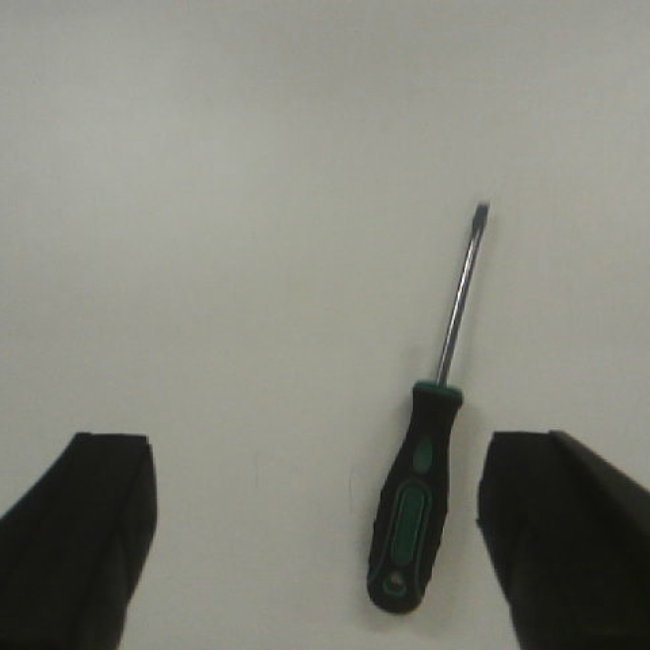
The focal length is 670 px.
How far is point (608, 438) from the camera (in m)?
0.327
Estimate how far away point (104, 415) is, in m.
0.384
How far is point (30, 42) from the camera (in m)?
0.461
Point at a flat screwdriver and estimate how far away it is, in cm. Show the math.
Location: (434, 408)
Edge pixels: (389, 611), (480, 203)
Size in the image = √((480 - 389)² + (611 - 203)²) = 418 px
Actual size ≈ 21.0 cm
Depth = focal length × actual size / size in the image = 670 × 21.0 / 418 = 33.7 cm
